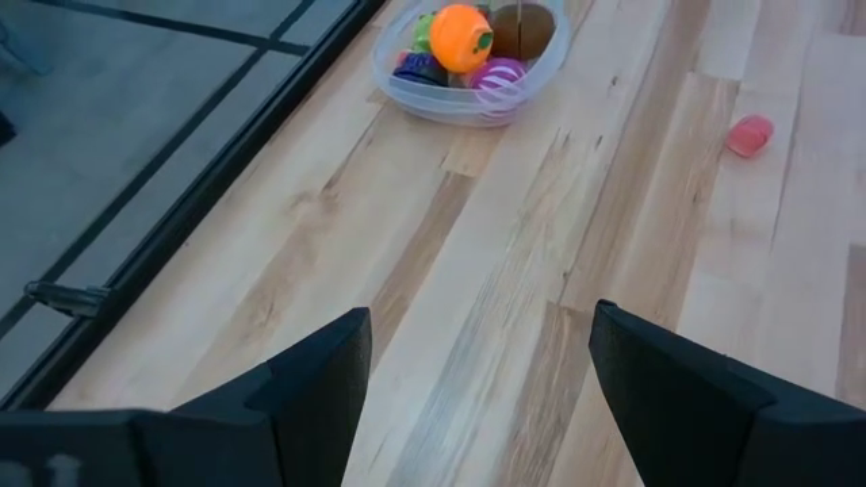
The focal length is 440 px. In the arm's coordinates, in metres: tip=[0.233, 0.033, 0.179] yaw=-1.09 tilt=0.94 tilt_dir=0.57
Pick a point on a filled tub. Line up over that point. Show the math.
Filled tub: at (406, 95)
Where the gripper would land: (493, 450)
Gap right in the picture ≈ -0.056 m
Gap up in the picture ≈ 0.281 m
Picture right, in the arm's axes = (cos(yaw), sin(yaw)) = (cos(-1.09), sin(-1.09)) = (0.462, -0.887)
Picture up, in the arm's axes = (-sin(yaw), cos(yaw)) = (0.887, 0.462)
Move = gap right × picture right + gap up × picture up = -0.056 × (0.462, -0.887) + 0.281 × (0.887, 0.462) = (0.223, 0.179) m
New position = tip + move = (0.233, 0.033) + (0.223, 0.179) = (0.456, 0.212) m
Distance to move = √(0.223² + 0.179²) = 0.286 m
Lined up before the move (within 0.02 m)? 0.286 ≥ 0.02, so no
